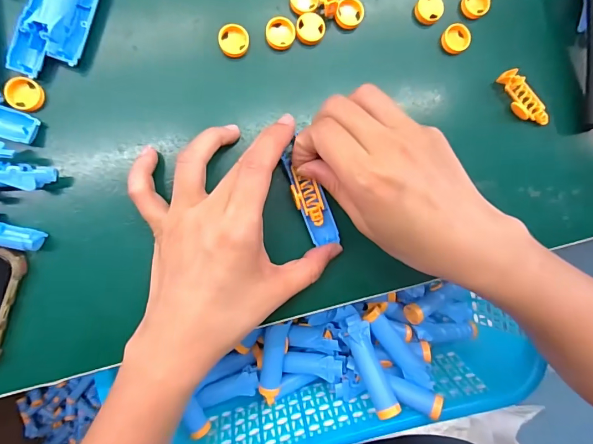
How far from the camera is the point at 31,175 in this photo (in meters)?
0.22

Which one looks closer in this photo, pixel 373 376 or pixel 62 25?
pixel 62 25

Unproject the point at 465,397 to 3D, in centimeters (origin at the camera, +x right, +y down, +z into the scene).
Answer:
(14.6, 15.1, 33.0)

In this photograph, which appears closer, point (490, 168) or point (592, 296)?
point (592, 296)

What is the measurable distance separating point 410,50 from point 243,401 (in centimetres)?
34.2

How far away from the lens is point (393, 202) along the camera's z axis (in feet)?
0.63

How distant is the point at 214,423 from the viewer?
0.36m

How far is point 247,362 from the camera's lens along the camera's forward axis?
1.179ft

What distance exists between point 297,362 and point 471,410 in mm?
151

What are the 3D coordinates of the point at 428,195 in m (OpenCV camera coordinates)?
(0.068, -0.014, 0.196)

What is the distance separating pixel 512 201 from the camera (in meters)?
0.28

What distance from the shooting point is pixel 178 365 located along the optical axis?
0.21m

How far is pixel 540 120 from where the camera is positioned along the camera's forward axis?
27.6 centimetres

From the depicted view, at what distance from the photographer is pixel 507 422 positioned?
3.275 ft

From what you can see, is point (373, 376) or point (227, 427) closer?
point (373, 376)

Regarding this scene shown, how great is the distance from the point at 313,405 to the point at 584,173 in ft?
0.97

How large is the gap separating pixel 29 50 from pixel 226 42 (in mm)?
115

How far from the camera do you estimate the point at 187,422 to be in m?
0.34

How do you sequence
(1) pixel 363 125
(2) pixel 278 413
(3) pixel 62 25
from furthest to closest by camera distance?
(2) pixel 278 413 > (3) pixel 62 25 > (1) pixel 363 125

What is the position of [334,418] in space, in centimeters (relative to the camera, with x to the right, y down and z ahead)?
(3.2, 16.6, 32.7)

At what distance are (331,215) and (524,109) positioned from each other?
0.535 feet

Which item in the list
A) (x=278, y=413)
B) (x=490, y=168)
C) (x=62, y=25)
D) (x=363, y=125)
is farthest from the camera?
(x=278, y=413)

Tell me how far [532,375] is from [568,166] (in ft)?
0.59
